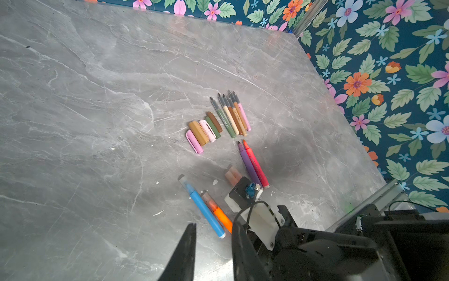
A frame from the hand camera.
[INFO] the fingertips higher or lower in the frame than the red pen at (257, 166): lower
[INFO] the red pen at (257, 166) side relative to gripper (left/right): right
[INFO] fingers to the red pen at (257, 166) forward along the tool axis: 25.6 cm
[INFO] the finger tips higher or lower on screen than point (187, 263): higher
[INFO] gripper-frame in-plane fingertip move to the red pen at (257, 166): right by 10.7 cm, down by 13.3 cm
